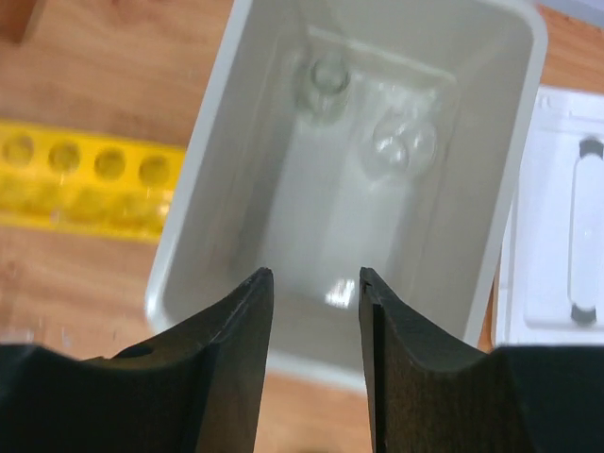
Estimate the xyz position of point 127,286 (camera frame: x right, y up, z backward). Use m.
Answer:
(-0.162, -0.056, -0.391)

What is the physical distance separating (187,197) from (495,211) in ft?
0.656

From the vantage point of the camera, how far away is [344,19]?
343 millimetres

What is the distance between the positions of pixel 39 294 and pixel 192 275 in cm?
18.8

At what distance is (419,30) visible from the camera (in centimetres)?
32.9

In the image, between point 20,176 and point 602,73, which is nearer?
point 20,176

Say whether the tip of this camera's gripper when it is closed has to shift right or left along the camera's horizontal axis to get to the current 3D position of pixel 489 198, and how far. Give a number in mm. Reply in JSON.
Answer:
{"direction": "right", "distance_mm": 125}

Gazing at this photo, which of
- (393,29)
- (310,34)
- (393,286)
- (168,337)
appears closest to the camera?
(168,337)

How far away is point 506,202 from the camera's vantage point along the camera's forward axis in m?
0.264

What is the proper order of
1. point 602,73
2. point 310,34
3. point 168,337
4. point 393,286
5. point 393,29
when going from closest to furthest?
point 168,337 → point 393,29 → point 310,34 → point 393,286 → point 602,73

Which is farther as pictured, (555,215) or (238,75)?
(555,215)

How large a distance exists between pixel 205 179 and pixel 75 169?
106mm

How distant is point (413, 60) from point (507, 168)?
160mm

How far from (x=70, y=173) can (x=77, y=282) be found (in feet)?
0.428

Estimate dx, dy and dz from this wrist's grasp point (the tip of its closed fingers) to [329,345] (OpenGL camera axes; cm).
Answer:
(1.6, -7.0, -15.1)

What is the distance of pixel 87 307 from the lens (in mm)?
389

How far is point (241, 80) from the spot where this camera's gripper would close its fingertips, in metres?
0.192

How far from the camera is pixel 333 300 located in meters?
0.399

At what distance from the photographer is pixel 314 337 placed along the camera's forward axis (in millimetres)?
313

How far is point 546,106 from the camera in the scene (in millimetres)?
417

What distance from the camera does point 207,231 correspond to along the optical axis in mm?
307

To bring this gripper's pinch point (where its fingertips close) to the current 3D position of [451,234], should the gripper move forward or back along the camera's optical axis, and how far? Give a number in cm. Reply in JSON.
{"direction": "forward", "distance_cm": 16.7}

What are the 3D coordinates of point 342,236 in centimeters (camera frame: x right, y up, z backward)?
(4.0, -1.0, -40.1)

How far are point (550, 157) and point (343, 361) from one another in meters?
0.327

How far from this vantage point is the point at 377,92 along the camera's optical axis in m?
0.409

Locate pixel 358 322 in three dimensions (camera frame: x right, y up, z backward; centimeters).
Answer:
(5.6, -9.4, -39.6)

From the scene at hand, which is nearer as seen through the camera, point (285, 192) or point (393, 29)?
point (393, 29)
